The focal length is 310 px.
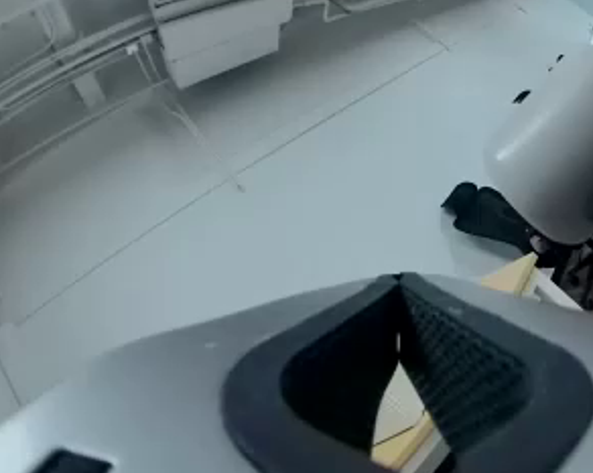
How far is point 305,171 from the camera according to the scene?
6.027 feet

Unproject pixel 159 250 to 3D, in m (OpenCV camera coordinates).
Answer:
(-0.716, 0.097, 1.689)

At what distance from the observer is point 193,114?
6.371 feet

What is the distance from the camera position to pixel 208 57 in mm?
1697

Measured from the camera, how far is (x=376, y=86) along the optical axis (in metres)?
2.06

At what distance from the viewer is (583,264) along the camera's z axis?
1450mm

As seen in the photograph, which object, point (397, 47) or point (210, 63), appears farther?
point (397, 47)

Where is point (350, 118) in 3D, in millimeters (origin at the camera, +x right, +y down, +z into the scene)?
(346, -789, 1964)

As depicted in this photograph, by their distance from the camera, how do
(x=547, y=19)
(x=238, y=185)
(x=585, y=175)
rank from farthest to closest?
(x=547, y=19)
(x=238, y=185)
(x=585, y=175)

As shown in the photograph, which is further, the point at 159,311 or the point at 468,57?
the point at 468,57

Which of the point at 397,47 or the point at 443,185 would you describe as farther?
the point at 397,47

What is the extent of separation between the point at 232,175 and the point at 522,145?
1.79 m

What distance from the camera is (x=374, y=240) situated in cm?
171.9

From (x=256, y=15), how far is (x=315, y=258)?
149.1cm

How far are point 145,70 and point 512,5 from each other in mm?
4525

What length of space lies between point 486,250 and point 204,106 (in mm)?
2048

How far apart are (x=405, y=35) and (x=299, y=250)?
2200 millimetres

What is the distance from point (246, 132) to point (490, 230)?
1.59 m

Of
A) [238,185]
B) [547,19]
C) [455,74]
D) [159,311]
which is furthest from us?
[547,19]

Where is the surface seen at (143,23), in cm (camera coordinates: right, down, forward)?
(-97.0, -112.2, 148.5)

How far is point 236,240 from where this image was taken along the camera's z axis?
1717 millimetres

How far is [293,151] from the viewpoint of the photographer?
1876mm

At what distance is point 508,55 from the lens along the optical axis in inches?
89.20
